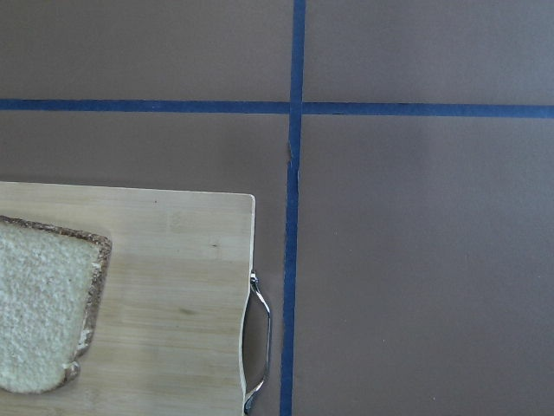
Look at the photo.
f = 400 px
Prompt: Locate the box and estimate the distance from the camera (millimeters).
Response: I can't see the box here.

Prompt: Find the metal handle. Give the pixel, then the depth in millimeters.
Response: (269, 334), 336 mm

